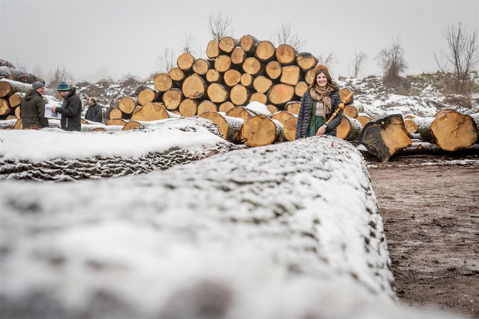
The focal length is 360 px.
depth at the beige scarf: 16 feet
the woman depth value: 16 feet
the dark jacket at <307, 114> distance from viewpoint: 16 feet
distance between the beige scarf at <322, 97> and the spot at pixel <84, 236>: 13 feet
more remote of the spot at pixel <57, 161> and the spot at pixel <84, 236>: the spot at pixel <57, 161>
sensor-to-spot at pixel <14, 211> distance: 5 feet
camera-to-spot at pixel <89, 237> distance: 5 feet
